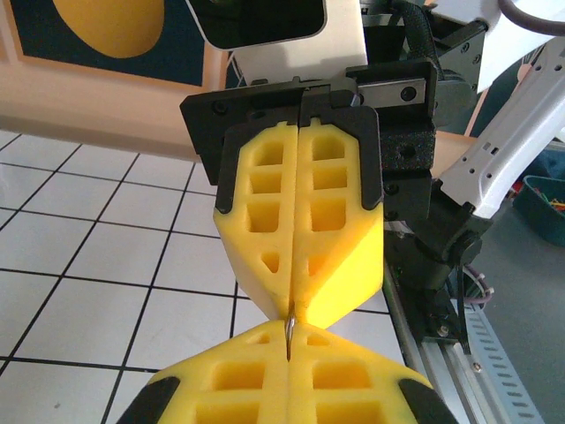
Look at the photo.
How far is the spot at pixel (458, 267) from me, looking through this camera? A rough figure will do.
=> 0.42 m
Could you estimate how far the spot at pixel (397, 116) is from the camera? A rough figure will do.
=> 0.14 m
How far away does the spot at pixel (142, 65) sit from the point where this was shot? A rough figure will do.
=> 0.62 m
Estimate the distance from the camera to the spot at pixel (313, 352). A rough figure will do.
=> 0.07 m
